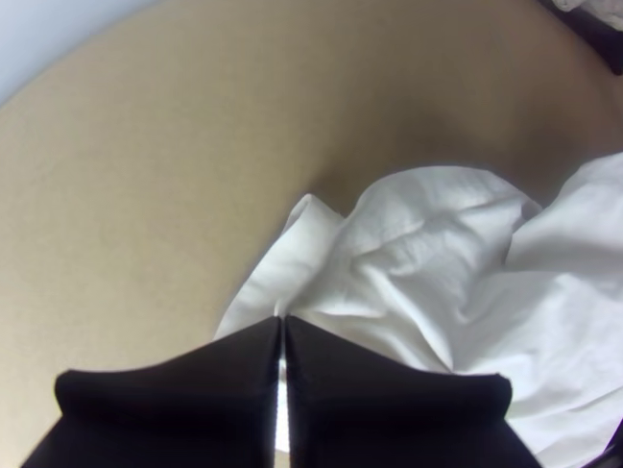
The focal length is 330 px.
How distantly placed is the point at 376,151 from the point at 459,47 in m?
0.179

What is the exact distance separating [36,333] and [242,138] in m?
0.224

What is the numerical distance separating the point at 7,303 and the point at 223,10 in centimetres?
34.1

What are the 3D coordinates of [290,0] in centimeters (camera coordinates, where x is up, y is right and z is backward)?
(24.0, -1.6, -27.9)

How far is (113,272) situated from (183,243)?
0.057 metres

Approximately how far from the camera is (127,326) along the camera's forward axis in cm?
19.3

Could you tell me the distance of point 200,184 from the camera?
22.2 centimetres

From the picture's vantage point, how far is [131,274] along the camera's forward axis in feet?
0.664

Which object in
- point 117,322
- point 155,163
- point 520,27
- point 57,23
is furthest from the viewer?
point 520,27

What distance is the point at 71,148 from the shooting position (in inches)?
8.68

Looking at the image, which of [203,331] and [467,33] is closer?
[203,331]

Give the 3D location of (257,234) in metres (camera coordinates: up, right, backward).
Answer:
(-0.001, -0.035, -0.217)

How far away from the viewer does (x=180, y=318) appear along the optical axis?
19.9 centimetres

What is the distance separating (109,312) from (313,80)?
238mm

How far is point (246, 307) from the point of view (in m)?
0.199

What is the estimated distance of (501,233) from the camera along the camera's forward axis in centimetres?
19.6

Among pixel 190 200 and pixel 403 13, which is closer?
pixel 190 200

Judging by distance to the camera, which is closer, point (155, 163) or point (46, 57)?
point (155, 163)

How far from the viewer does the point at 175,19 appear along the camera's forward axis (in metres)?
0.263

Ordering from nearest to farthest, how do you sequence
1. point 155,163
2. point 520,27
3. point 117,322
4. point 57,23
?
point 117,322
point 155,163
point 57,23
point 520,27

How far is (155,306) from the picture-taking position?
0.654ft

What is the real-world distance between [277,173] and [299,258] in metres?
0.067

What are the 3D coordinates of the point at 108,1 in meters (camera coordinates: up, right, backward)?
(0.315, -0.260, -0.297)
